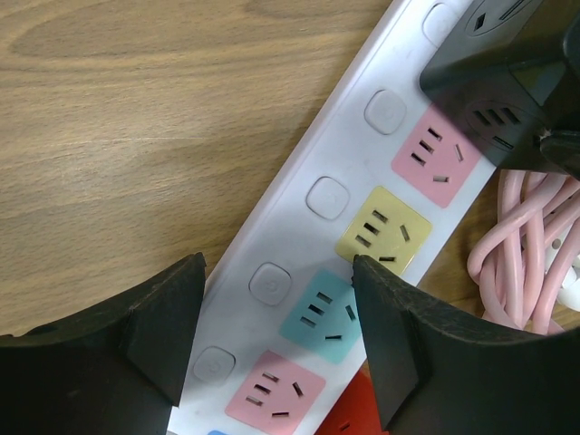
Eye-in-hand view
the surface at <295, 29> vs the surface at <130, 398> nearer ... surface at <130, 398>
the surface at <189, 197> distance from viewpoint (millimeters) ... 161
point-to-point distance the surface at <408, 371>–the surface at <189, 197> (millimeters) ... 118
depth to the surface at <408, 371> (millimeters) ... 80
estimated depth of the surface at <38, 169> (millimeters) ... 147
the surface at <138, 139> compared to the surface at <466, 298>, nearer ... surface at <138, 139>
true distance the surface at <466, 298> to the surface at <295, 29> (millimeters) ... 167
